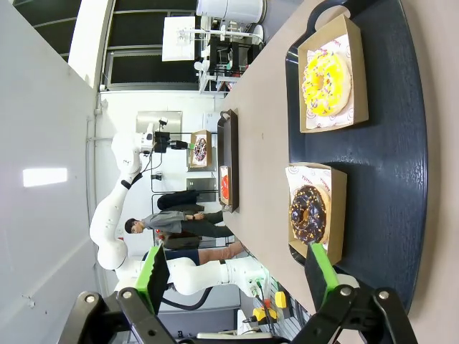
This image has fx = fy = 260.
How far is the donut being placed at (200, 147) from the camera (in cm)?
106.3
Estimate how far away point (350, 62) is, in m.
0.269
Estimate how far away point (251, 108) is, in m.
0.768
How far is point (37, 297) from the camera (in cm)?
187.3
